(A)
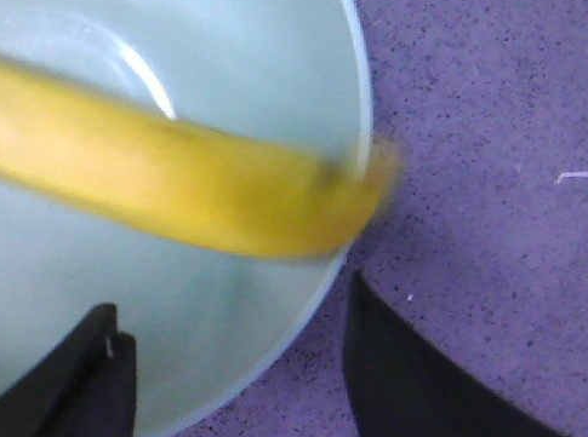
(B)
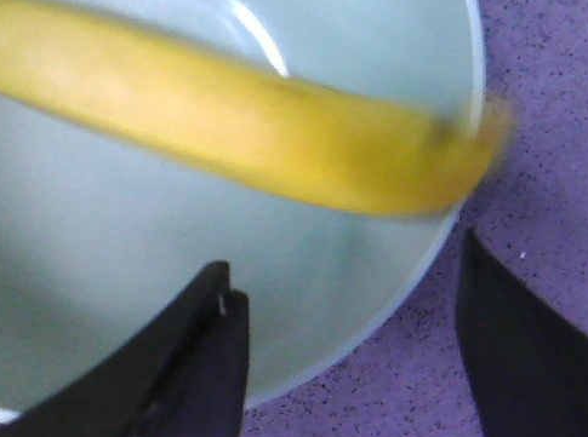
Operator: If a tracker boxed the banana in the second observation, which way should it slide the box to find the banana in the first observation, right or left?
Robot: left
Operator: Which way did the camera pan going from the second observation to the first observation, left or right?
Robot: right
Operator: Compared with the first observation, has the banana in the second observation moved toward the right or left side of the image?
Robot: right
